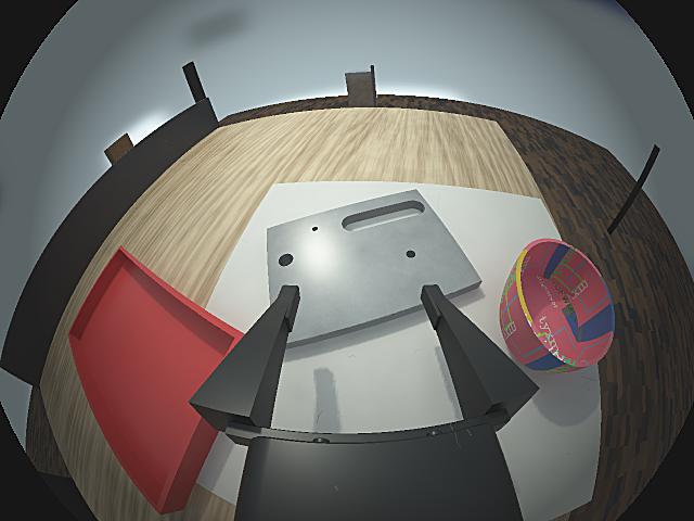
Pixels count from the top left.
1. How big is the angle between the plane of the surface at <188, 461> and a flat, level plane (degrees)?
About 89°
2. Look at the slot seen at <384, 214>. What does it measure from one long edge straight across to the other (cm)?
About 2.2 cm
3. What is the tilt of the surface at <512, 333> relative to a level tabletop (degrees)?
About 79°
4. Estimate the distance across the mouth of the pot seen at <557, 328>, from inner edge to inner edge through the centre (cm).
About 9.6 cm
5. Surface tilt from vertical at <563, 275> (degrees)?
About 12°
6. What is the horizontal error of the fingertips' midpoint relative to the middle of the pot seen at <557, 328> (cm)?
About 15.1 cm
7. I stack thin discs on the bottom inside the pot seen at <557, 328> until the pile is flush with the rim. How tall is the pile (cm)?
About 4.0 cm
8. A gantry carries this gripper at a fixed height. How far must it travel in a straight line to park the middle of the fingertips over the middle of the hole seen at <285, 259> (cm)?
About 8.4 cm
